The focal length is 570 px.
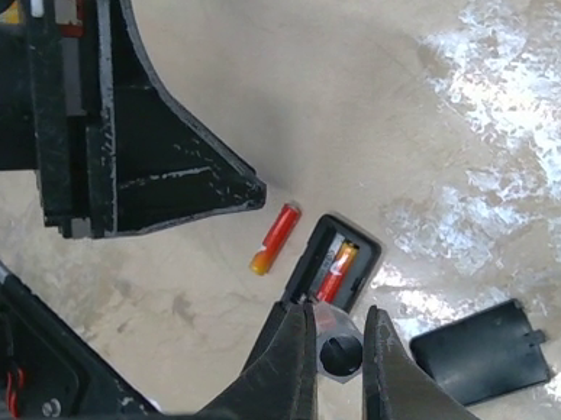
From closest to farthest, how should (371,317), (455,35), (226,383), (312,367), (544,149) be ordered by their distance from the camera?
(312,367) → (371,317) → (544,149) → (455,35) → (226,383)

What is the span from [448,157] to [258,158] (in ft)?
0.379

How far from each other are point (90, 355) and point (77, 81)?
0.835 ft

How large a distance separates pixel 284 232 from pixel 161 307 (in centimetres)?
11.3

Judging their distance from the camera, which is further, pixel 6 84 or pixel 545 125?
pixel 545 125

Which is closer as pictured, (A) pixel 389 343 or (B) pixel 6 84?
(A) pixel 389 343

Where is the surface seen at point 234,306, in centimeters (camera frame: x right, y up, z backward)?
(-2.7, -5.7, -34.1)

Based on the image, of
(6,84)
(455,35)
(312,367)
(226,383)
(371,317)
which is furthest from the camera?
(226,383)

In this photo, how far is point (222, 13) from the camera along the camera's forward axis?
14.28 inches

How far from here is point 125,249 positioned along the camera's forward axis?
1.320ft

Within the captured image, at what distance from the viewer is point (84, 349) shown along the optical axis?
1.378 ft

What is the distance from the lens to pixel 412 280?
0.273m

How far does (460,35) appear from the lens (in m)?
0.268

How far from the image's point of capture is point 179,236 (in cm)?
37.2

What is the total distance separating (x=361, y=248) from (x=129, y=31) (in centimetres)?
14.4

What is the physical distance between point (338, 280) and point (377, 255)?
24 millimetres

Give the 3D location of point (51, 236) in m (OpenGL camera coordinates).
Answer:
(-0.173, -0.021, -0.456)

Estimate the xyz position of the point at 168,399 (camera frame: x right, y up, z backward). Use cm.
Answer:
(-7.1, -12.2, -36.9)

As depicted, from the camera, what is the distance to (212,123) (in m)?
0.361

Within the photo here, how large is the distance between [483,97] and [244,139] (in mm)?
144

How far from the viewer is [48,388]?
42.7 cm

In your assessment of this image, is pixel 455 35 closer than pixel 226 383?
Yes

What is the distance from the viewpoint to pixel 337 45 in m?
0.310
